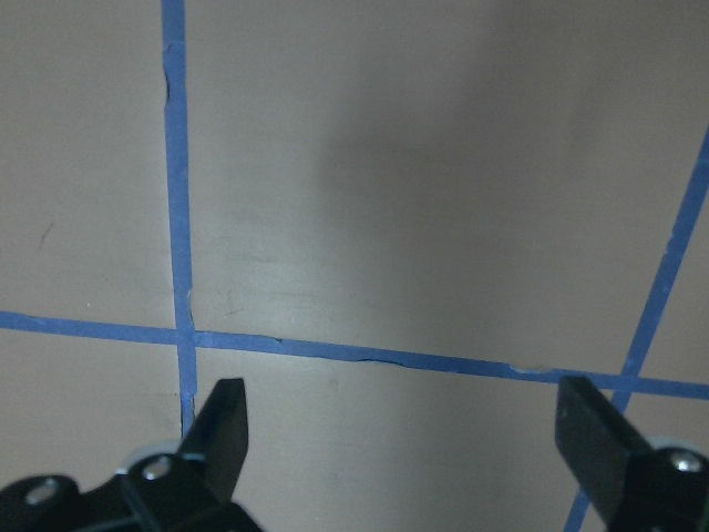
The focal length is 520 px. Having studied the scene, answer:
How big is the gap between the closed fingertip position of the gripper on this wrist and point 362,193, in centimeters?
11.5

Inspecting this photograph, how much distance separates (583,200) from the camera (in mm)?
244

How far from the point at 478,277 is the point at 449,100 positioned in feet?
0.29

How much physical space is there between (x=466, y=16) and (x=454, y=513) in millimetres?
279

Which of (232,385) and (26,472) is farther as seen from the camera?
(26,472)

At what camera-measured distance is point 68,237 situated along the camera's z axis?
262mm

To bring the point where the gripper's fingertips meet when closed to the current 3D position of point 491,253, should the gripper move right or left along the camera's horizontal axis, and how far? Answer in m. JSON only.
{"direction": "right", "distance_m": 0.052}

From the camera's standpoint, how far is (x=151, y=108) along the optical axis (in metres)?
0.24

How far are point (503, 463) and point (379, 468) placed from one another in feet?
0.24

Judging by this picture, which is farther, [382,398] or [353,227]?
[382,398]

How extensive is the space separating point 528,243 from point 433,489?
0.16 m

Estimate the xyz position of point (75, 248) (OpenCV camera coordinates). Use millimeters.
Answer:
(-147, -8, 264)

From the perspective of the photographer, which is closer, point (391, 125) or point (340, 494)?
point (391, 125)

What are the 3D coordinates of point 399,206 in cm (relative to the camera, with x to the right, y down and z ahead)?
(1.7, -2.8, 24.9)

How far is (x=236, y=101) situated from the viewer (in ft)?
0.77

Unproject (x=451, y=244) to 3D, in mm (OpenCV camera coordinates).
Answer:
(43, -10, 255)

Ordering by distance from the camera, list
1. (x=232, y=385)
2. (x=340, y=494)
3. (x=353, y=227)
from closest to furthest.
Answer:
1. (x=232, y=385)
2. (x=353, y=227)
3. (x=340, y=494)

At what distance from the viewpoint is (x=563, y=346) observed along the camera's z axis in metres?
0.27

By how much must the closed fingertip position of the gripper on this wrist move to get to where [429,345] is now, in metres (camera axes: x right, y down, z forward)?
(0.024, 0.005, 0.118)

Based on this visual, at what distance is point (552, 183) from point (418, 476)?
7.36 inches

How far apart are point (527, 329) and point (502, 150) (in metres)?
0.10

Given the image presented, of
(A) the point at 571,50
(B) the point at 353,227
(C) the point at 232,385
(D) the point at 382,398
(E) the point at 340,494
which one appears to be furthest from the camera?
(E) the point at 340,494

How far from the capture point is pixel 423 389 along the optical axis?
0.29 metres

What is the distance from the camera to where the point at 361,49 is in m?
0.22

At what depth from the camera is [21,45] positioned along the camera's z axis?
228 mm

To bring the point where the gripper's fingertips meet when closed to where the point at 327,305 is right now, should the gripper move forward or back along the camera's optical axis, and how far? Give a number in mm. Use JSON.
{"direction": "forward", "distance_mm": 111}

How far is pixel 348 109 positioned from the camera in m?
0.23
